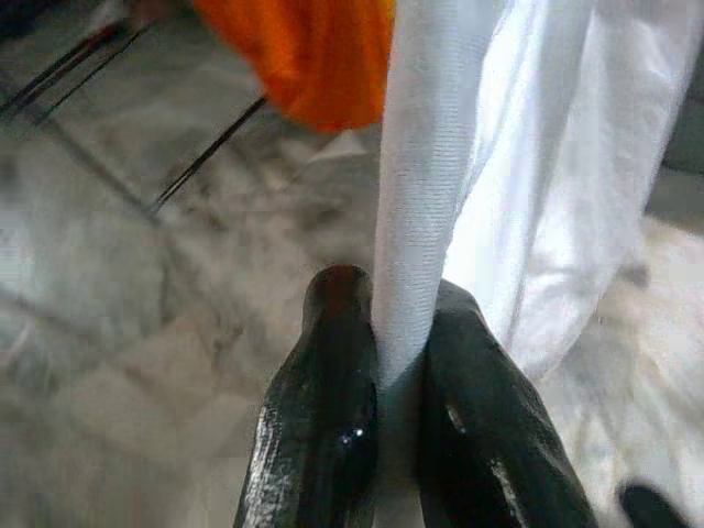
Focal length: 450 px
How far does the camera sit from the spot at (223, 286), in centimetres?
~92.3 cm
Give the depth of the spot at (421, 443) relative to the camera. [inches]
~2.6 in
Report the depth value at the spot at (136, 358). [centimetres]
~88.0 cm
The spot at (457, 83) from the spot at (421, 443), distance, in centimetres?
~5.1 cm
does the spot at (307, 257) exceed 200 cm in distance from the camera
No
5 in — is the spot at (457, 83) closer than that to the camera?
Yes
